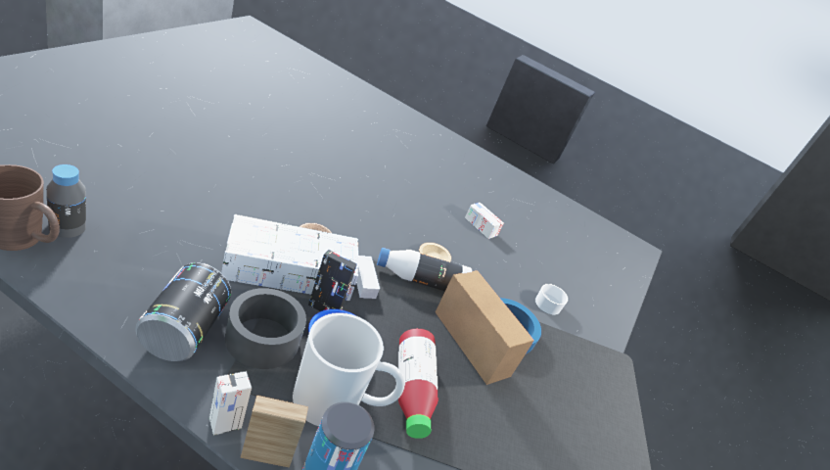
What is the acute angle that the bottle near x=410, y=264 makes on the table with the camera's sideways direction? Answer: 4 deg
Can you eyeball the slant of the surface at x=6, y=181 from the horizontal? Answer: 87 deg
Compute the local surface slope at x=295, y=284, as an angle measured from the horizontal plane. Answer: 90 deg
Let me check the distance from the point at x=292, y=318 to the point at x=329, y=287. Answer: 7 centimeters
